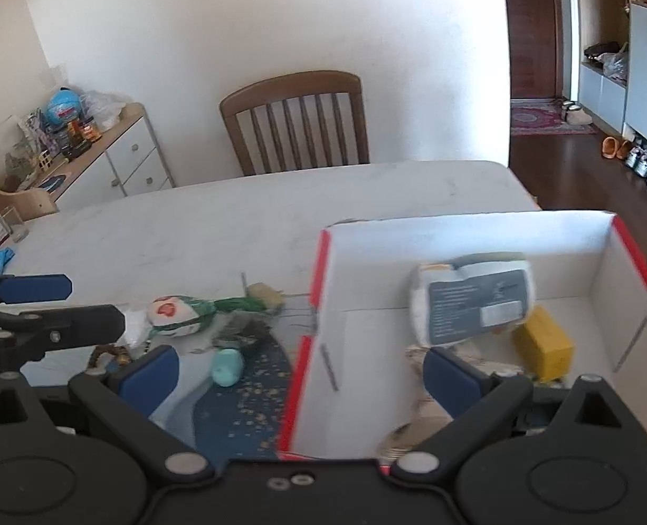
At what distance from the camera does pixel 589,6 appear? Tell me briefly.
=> About 73.2 inches.
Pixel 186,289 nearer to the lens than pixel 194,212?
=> yes
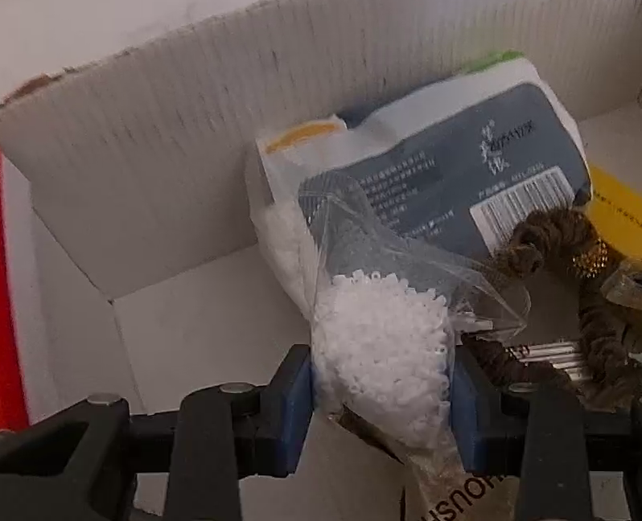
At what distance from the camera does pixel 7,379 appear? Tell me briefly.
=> About 4.7 inches.
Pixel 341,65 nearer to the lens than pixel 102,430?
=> no
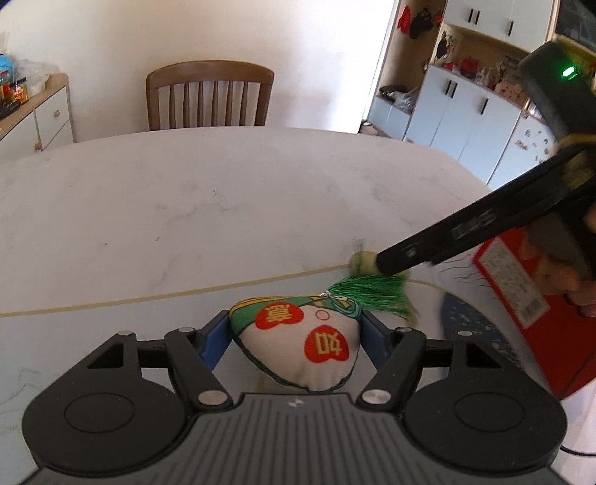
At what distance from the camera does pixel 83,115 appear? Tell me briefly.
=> About 28.6 inches.
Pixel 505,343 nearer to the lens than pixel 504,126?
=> yes
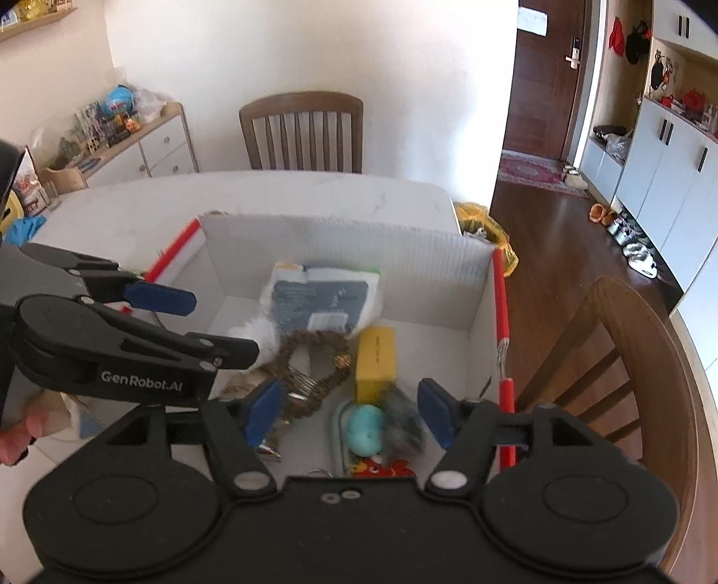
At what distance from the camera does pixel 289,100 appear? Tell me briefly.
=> About 39.2 inches.
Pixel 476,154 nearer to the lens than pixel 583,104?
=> yes
